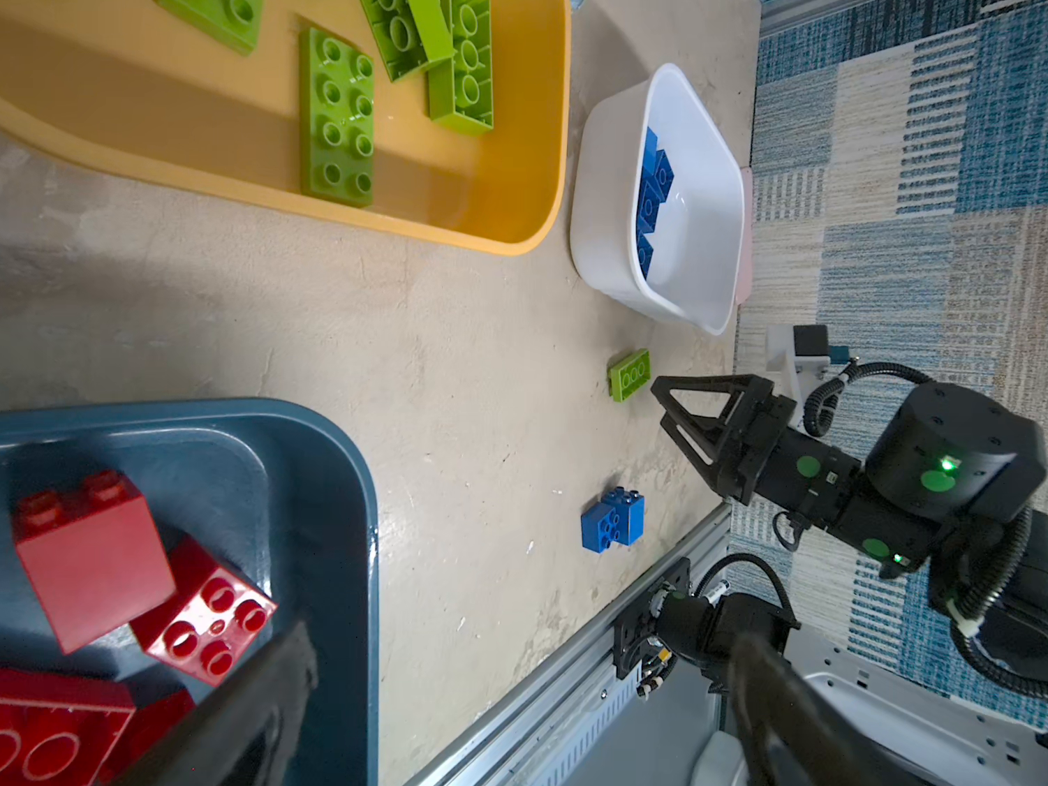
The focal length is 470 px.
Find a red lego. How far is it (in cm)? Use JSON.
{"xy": [88, 542], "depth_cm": 14.6}
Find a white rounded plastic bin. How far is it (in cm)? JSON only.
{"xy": [688, 287], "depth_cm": 50.6}
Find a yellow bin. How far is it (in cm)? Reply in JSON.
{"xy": [83, 71], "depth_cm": 15.5}
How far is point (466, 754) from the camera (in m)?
0.337
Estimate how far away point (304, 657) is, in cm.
9.4
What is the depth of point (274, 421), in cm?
16.1
